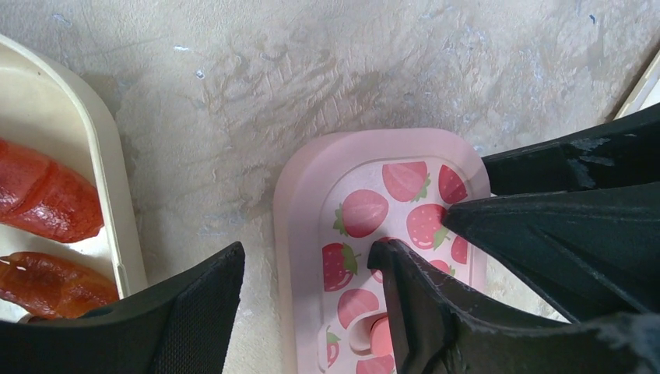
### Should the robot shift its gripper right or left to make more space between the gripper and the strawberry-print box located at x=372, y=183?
left

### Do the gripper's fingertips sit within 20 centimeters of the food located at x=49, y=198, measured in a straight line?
yes

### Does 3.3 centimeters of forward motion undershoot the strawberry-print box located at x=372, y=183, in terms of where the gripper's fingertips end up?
no

